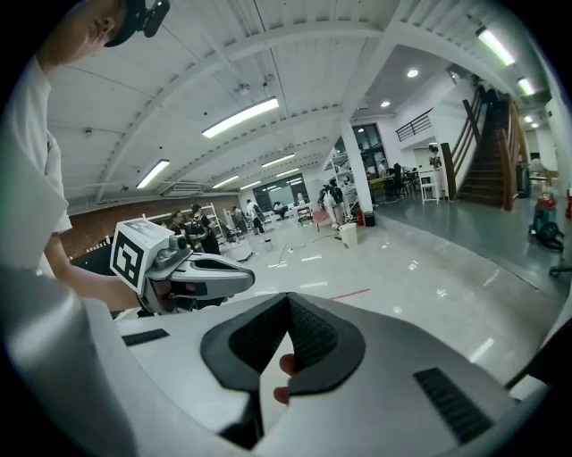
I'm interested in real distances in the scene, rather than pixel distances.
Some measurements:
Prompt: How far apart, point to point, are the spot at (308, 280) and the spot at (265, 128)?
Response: Approximately 126.3 in

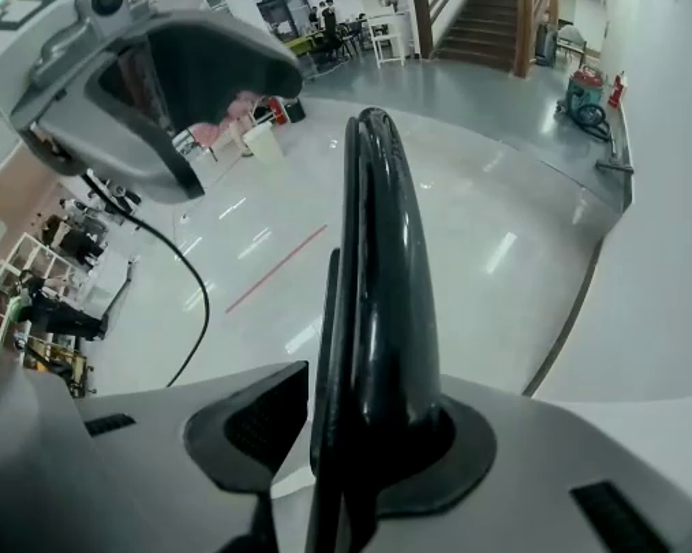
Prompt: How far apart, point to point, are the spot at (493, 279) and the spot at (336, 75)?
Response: Approximately 137.2 in

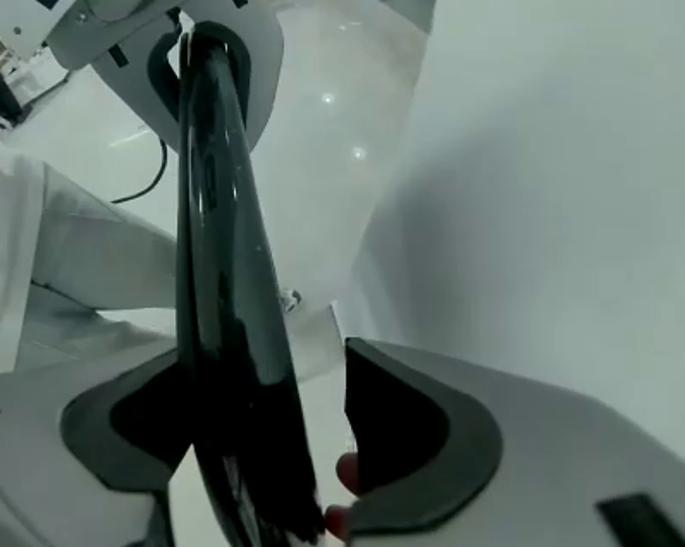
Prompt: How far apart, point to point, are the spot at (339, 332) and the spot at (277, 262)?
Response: Approximately 15.1 in

